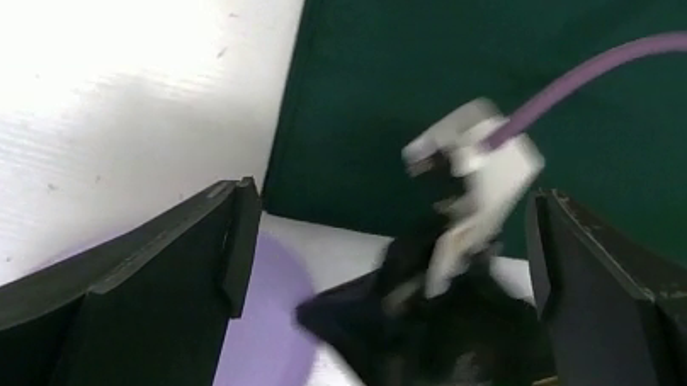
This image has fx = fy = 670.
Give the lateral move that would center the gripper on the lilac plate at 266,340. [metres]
That's 0.093m to the left.
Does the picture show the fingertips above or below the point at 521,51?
In the picture, the fingertips are below the point at 521,51.
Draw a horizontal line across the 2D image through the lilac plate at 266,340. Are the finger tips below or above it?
In the 2D image, the finger tips are above the lilac plate at 266,340.
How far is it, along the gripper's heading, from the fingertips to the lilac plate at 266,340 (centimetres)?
That'd be 8.6cm.
